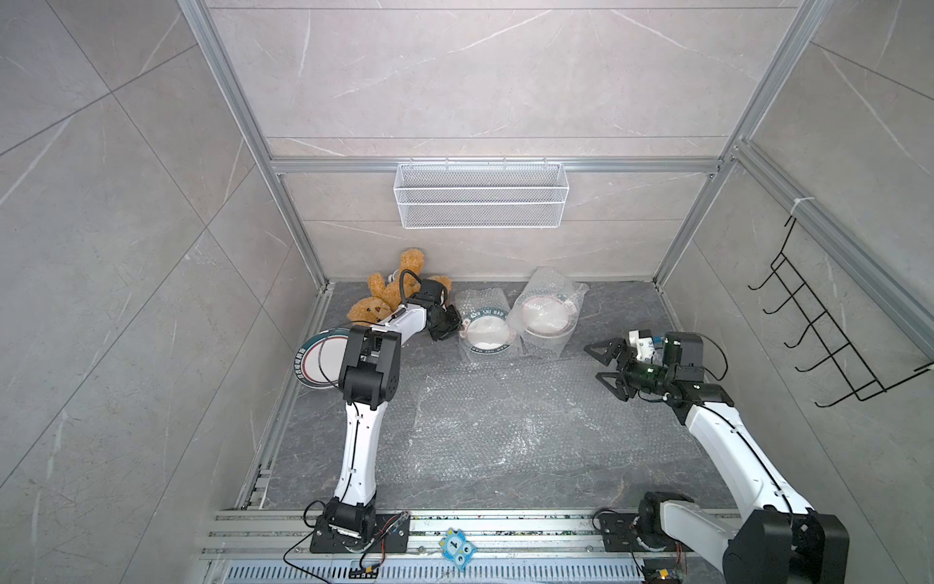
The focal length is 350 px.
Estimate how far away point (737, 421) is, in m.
0.530
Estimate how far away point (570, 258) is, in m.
1.200
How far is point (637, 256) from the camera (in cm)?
119.8
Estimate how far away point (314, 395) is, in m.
0.959
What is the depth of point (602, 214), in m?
1.069
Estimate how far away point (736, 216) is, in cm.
93.4
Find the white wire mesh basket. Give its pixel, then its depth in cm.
(428, 200), 101.8 cm
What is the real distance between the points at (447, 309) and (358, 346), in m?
0.398
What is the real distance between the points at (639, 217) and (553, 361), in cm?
51.5
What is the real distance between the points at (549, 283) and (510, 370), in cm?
33.0
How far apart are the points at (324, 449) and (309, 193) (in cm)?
69.6
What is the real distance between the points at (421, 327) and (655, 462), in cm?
64.4
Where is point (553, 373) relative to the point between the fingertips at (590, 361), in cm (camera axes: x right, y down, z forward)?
-4.6, 5.8, 17.4
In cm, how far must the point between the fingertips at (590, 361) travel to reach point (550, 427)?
20.8
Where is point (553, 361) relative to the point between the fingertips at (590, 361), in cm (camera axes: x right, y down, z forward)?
-4.0, 2.8, 20.5
